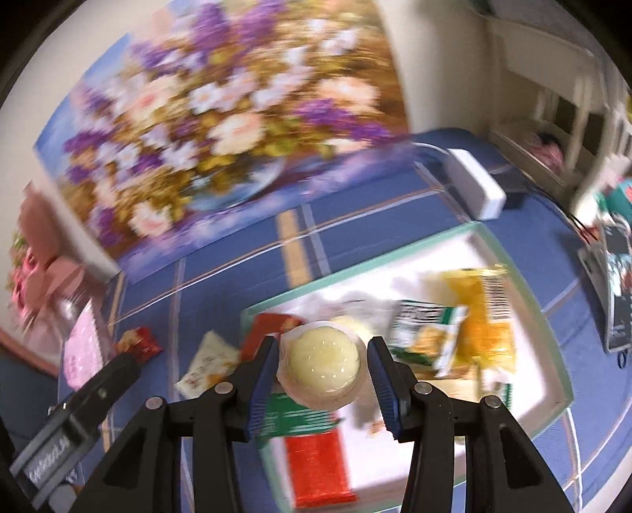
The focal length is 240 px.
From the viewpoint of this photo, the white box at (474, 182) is 24.6 centimeters away.
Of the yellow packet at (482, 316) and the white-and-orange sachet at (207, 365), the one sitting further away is the white-and-orange sachet.
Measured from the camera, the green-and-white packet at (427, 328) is 18.2 centimeters away.
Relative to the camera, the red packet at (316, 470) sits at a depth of 16.7 centimeters.
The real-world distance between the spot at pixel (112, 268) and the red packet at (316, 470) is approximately 61.0 centimeters.
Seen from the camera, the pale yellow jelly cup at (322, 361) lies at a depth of 9.7 centimeters.
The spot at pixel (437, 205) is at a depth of 29.4 centimeters.
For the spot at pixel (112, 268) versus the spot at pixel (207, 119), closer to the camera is the spot at pixel (207, 119).
